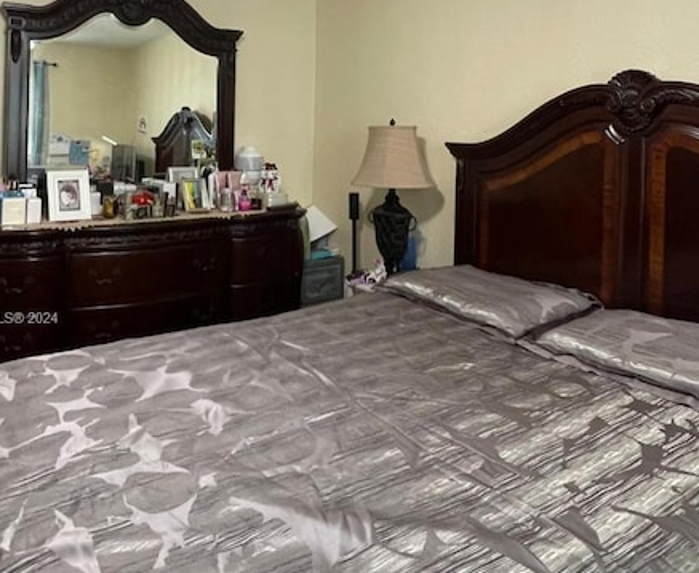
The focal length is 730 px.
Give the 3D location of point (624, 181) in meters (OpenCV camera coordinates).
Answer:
(0.95, -0.36, 2.51)

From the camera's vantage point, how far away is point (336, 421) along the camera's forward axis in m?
1.68

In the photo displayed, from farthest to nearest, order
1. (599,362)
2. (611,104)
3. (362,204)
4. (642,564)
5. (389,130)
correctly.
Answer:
(362,204), (389,130), (611,104), (599,362), (642,564)

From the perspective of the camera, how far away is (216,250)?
354 cm

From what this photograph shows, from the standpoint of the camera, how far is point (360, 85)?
3960 millimetres

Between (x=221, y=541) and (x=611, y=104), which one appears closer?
(x=221, y=541)

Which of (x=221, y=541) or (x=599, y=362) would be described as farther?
(x=599, y=362)

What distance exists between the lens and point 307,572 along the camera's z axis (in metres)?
1.10

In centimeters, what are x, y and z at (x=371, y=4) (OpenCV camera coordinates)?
(12, -146, 386)

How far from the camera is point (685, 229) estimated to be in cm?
236

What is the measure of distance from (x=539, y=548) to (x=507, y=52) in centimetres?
241

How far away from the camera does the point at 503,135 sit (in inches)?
116

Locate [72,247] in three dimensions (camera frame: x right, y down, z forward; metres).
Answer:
(-1.17, -0.16, 3.12)

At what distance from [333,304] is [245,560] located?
5.44 ft

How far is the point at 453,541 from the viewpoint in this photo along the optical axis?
1.18 metres

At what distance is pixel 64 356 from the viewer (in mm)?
2075

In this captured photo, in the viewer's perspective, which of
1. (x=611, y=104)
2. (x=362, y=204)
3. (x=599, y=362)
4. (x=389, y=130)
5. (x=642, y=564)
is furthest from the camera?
(x=362, y=204)

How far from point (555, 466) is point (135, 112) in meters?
2.91

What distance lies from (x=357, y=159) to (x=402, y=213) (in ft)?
2.60

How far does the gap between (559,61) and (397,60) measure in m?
1.04

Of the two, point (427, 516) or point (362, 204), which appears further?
point (362, 204)

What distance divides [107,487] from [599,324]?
152cm

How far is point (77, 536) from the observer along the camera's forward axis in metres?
1.18
